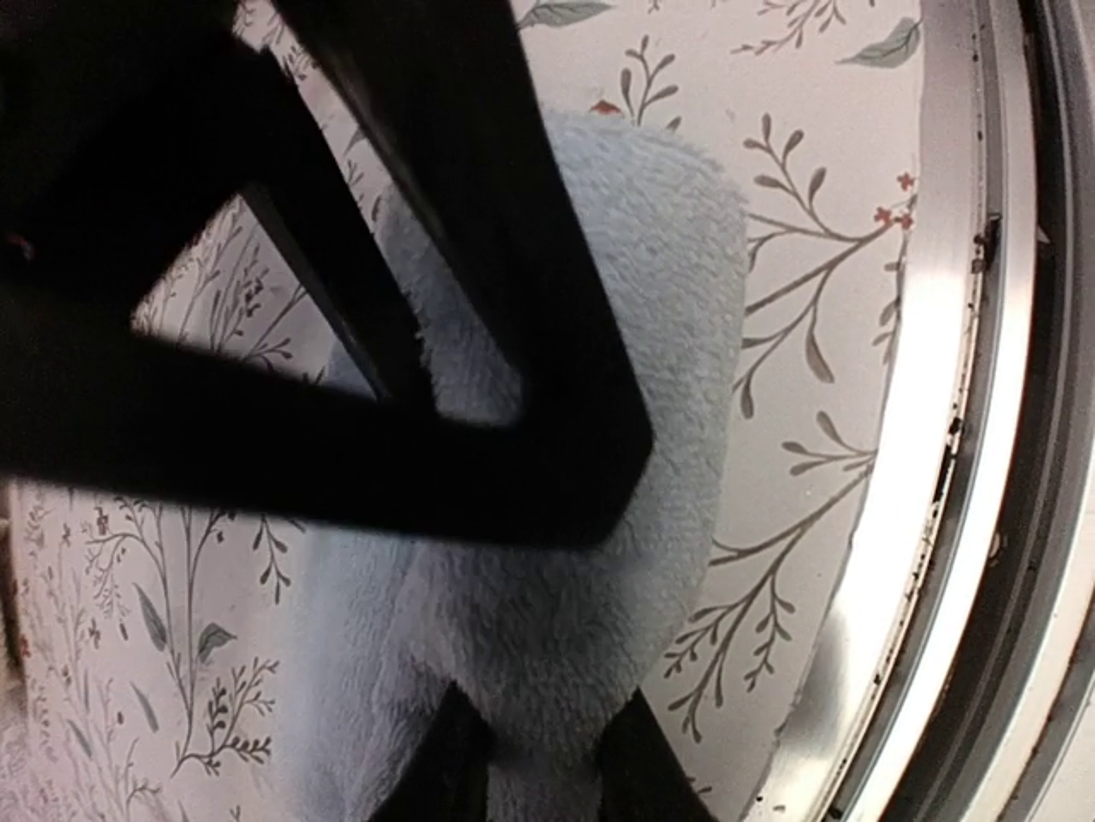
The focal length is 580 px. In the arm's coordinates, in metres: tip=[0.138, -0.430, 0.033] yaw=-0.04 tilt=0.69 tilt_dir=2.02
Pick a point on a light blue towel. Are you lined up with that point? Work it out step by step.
Light blue towel: at (550, 637)
Where the gripper would land if lowered straight down: (544, 698)
Offset right in the image ≈ 0.009 m
Offset up in the image ≈ 0.017 m
Image right, in the arm's axes = (cos(yaw), sin(yaw)) = (cos(-0.04), sin(-0.04)) = (0.999, -0.040)
Image up, in the arm's axes = (-sin(yaw), cos(yaw)) = (0.040, 0.999)
Move = offset right * image right + offset up * image up = 0.009 * (0.999, -0.040) + 0.017 * (0.040, 0.999) = (0.010, 0.017) m
New position = tip + move = (0.138, -0.430) + (0.010, 0.017) = (0.148, -0.413) m
Distance to move = sqrt(0.010^2 + 0.017^2) = 0.01972 m
Lined up (within 0.02 m)? 0.01972 < 0.02, so yes
